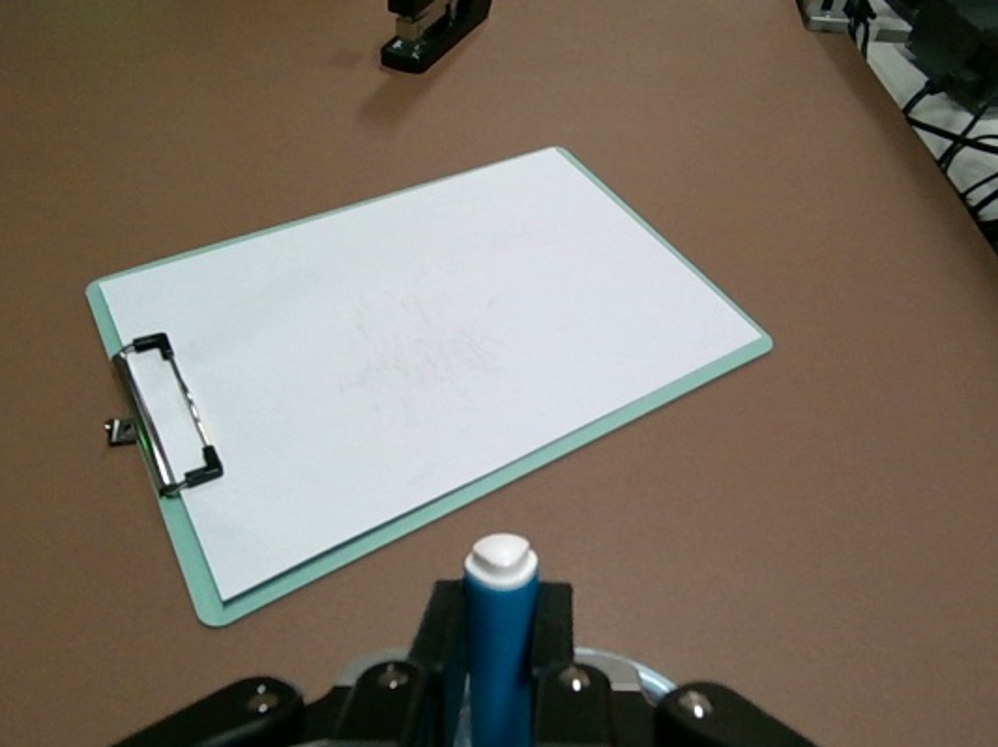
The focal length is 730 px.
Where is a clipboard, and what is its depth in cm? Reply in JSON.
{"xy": [392, 354], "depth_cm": 37.4}
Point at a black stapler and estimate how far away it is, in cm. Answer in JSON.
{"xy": [442, 2], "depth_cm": 58.9}
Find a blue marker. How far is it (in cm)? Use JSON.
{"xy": [500, 564], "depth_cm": 14.9}
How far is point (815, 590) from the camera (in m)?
0.308
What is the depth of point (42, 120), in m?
0.489
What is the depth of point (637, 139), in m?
0.535
